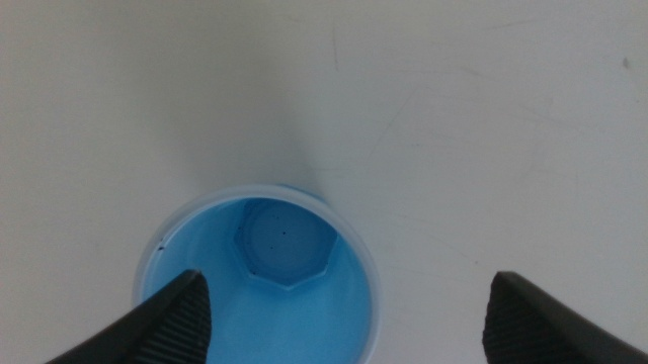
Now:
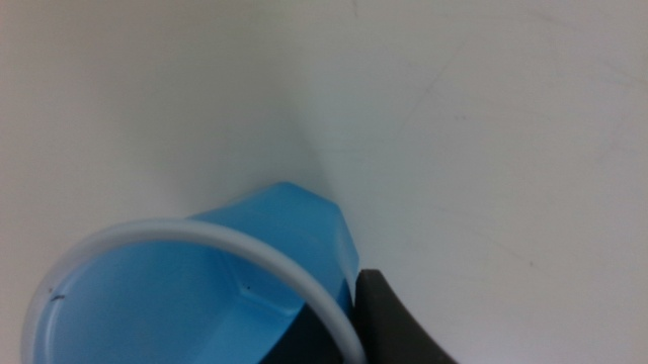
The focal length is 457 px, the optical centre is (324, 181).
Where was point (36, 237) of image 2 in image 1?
[78, 236]
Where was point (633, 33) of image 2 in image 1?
[542, 83]
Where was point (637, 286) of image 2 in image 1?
[562, 282]
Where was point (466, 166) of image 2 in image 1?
[420, 182]
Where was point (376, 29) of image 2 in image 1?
[350, 78]
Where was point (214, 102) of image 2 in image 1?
[226, 130]
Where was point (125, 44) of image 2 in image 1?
[160, 86]
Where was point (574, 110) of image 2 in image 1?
[501, 140]
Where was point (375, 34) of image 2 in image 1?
[349, 82]
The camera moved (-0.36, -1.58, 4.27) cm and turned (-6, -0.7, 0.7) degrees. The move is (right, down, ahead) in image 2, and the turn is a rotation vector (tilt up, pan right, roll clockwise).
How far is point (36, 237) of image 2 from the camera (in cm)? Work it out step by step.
Same point in image 1: (78, 236)
Lens distortion: small
Without the rotation = (78, 236) rotated by (6, 0.7, -0.7) degrees = (87, 191)
Shift in x = 87 - 36 = 51 px
Pixels from centre = 87 - 324 = -237 px
Depth = (focal length · move right - pixels from centre · move ahead) / shift = (457 · (-0.36) - (-237) · 4.27) / 51 = (-164.52 - (-1011.99)) / 51 = 847.47 / 51 = 16.6 cm
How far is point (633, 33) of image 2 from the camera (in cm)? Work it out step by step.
Same point in image 1: (542, 83)
Lens distortion: small
Without the rotation = (542, 83) rotated by (6, 0.7, -0.7) degrees = (554, 28)
Shift in x = 554 - 633 = -79 px
Pixels from centre = 554 - 324 = 230 px
Depth = (focal length · move right - pixels from centre · move ahead) / shift = (457 · (-0.36) - 230 · 4.27) / (-79) = (-164.52 - 982.1) / (-79) = -1146.62 / (-79) = 14.5 cm
